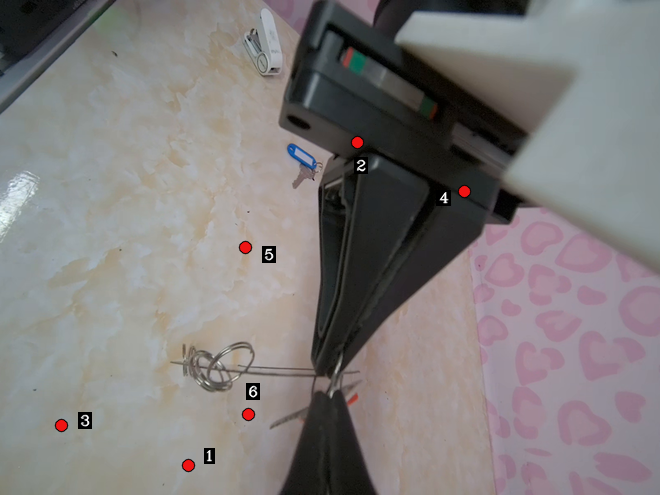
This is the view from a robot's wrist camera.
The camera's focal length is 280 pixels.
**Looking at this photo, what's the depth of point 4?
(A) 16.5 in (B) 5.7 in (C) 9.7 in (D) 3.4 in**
D

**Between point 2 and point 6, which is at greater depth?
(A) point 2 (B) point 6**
B

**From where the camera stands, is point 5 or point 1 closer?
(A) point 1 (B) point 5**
A

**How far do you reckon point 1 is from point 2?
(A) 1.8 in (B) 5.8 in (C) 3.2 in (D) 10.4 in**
D

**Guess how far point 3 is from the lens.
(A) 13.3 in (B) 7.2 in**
B

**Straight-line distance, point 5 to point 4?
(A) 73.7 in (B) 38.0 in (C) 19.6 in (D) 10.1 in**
D

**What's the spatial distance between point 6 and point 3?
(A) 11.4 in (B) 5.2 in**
B

